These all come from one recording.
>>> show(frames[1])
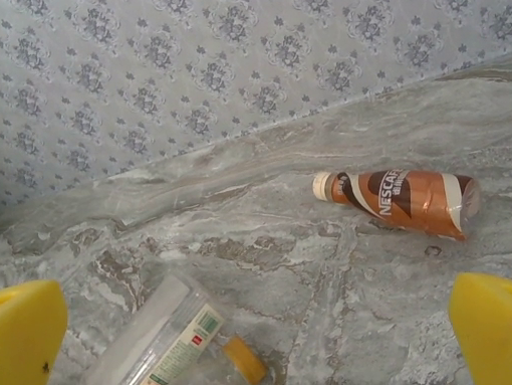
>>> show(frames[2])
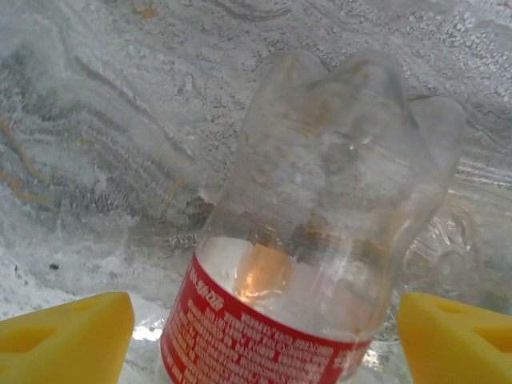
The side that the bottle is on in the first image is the right.
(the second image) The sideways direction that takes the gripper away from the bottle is left.
